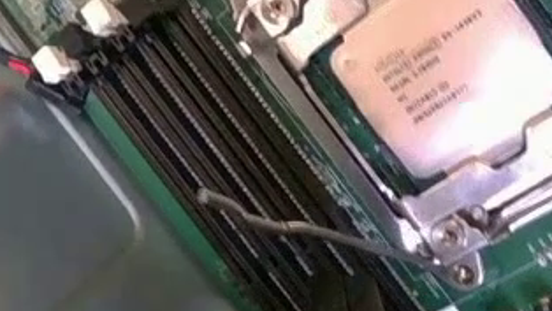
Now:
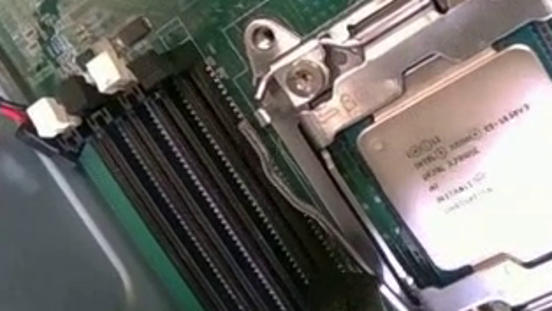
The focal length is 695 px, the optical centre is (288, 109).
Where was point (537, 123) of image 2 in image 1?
[490, 27]
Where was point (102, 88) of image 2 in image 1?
[96, 31]
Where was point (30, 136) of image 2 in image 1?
[38, 85]
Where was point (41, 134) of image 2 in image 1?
[46, 80]
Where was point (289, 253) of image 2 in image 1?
[280, 178]
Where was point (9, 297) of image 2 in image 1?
[24, 223]
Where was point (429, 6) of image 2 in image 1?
out of view
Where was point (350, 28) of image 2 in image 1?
out of view
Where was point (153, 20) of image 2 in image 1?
out of view
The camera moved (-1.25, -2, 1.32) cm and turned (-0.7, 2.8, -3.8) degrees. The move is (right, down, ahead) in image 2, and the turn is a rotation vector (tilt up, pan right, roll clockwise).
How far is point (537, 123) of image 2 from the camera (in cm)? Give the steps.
Same point in image 1: (490, 27)
Lens distortion: small
Corrected for the turn = (490, 27) rotated by (0.7, -2.8, 3.8) degrees = (459, 32)
Shift in y = 32 − 123 = -91 px
Pixels from centre = 32 − 109 = -77 px
Depth = (focal length × move down − pixels from centre × move ahead) / shift = (695 × (-2) − (-77) × 1.32) / (-91) = (-1390 − (-101.64)) / (-91) = -1288.36 / (-91) = 14.2 cm
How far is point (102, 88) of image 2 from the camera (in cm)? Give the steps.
Same point in image 1: (96, 31)
Lens distortion: small
Corrected for the turn = (96, 31) rotated by (0.7, -2.8, 3.8) degrees = (65, 7)
Shift in y = 7 − 88 = -81 px
Pixels from centre = 7 − 109 = -102 px
Depth = (focal length × move down − pixels from centre × move ahead) / shift = (695 × (-2) − (-102) × 1.32) / (-81) = (-1390 − (-134.64)) / (-81) = -1255.36 / (-81) = 15.5 cm
